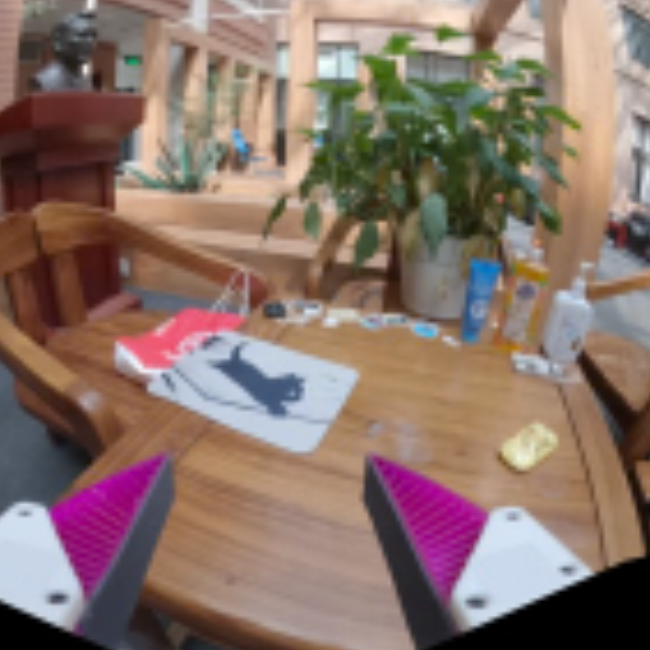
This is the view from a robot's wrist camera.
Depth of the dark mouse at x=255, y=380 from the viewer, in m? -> I'd say 0.578 metres.
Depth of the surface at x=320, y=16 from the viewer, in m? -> I'd say 3.844 metres.
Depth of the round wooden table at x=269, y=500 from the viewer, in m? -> I'd say 0.387 metres.
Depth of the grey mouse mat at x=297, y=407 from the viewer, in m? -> I'd say 0.532 metres.
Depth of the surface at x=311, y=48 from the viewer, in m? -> I'd say 4.071 metres.
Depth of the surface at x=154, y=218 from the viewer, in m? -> I'd say 2.449 metres.
